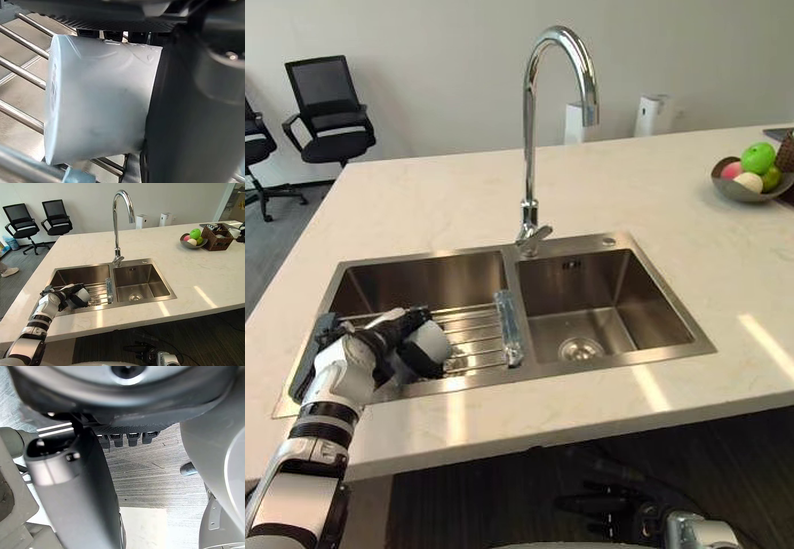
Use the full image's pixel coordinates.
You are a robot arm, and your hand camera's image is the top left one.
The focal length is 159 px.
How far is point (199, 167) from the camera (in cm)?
5.7
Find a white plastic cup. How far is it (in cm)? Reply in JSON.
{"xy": [100, 103], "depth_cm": 7.7}
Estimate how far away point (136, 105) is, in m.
0.081
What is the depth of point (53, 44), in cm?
9.0
